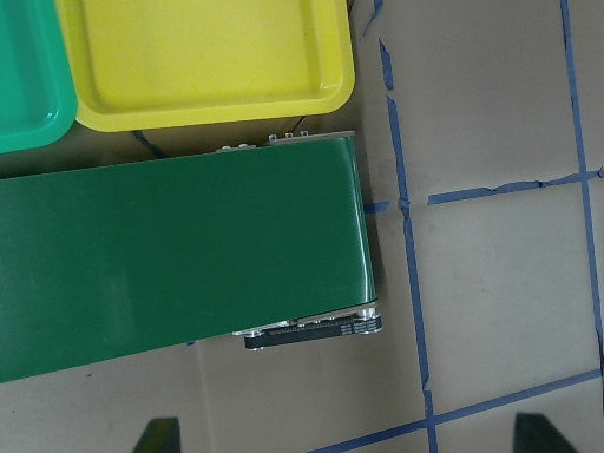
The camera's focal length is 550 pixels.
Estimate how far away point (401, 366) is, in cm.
58.3
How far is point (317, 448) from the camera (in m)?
0.557
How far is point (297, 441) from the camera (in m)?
0.550
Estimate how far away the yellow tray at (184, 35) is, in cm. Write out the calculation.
True span ~ 25.2 cm
Opposite edges: (65, 40), (346, 19)
Span in pixels = sqrt((346 - 65)**2 + (40 - 19)**2) = 282 px
Depth = focal length * true span / span in pixels = 550 * 25.2 / 282 = 49.1 cm
